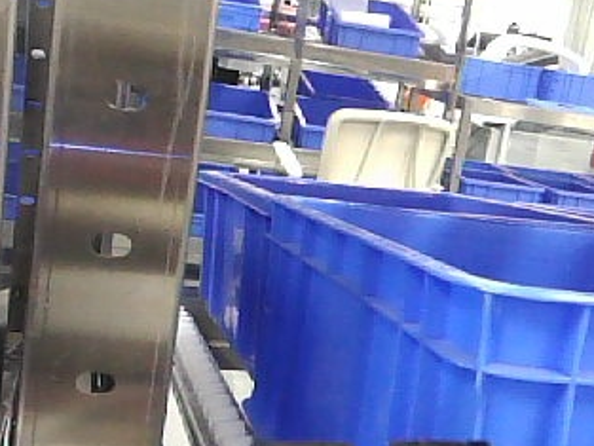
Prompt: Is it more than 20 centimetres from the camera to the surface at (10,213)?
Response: Yes.

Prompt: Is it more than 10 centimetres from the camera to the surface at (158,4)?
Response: Yes.

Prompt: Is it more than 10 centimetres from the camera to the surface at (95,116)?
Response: Yes.

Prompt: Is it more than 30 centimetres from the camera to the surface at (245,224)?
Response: Yes.

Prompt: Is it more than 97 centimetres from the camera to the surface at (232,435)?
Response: No.

